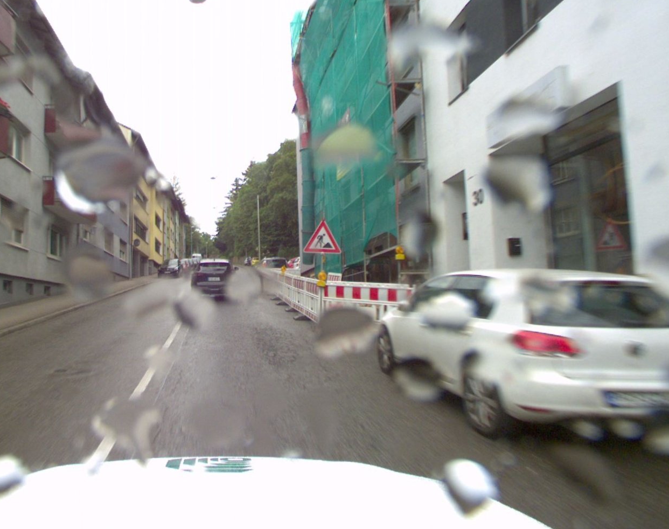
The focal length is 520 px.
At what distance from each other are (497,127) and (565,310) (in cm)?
607

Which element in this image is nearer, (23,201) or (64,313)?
(64,313)

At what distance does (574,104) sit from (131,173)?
34634 millimetres

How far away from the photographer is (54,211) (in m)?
18.7

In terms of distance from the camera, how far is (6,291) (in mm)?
14548

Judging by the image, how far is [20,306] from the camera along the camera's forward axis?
49.9 feet

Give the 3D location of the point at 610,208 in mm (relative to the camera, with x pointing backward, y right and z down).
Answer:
(-8229, 3509, -757)

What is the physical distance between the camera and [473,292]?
5.33 meters

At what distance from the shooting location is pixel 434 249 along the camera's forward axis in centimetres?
1375

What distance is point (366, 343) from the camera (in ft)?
36.9

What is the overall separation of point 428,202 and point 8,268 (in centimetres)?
1234

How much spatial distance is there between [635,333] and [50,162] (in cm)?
2025

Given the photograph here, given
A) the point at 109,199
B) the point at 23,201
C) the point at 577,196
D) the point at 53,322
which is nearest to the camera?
the point at 577,196

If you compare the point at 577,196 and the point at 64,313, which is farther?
the point at 64,313

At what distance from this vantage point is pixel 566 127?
9947mm

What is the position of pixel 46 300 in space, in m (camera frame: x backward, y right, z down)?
(-17.55, -10.74, 1.34)

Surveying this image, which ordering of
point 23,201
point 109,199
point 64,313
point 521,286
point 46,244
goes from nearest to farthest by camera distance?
point 521,286, point 64,313, point 23,201, point 46,244, point 109,199

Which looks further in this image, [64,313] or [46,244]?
[46,244]

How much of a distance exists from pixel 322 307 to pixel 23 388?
463 inches

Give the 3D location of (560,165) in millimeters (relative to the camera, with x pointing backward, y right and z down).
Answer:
(-10247, 3645, -1690)

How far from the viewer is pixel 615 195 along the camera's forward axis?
8705mm

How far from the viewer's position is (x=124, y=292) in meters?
24.3

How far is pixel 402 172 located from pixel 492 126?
183 inches
